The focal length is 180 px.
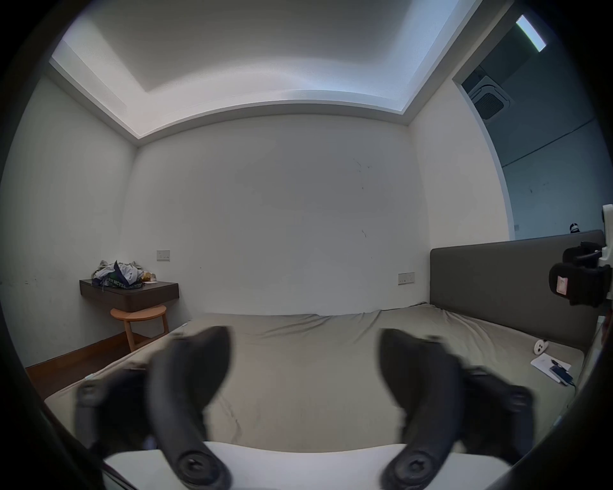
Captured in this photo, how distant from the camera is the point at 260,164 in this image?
1.442 meters

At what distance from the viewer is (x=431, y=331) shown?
0.846 metres

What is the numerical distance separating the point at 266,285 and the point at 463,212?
1635 mm

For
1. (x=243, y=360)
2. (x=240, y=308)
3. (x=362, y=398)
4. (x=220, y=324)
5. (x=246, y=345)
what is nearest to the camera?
(x=362, y=398)

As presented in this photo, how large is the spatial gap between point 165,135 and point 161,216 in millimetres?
1010

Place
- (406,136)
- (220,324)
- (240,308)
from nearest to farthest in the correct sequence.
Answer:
1. (220,324)
2. (240,308)
3. (406,136)

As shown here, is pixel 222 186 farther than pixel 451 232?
Yes

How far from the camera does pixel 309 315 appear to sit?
1358mm

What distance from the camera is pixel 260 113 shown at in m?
1.432

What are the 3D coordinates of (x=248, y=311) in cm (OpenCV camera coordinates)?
(-46.6, 53.0, 135.8)

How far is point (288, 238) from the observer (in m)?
1.408

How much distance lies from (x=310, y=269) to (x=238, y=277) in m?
0.574

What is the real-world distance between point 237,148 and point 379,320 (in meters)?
1.864

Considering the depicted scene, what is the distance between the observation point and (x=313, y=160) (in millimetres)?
1463

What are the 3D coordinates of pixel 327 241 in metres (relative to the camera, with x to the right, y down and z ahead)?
(0.164, -0.038, 1.419)

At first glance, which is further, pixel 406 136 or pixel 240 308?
pixel 406 136

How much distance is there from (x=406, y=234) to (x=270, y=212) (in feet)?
3.887

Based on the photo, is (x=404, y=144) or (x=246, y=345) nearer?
(x=246, y=345)

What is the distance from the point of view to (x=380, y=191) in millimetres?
1467

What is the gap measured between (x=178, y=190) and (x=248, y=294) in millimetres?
1178

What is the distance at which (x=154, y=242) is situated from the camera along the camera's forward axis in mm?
1358

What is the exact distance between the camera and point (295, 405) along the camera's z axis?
1.395ft

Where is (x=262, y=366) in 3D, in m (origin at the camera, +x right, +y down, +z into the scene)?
(-0.190, 0.519, 0.660)
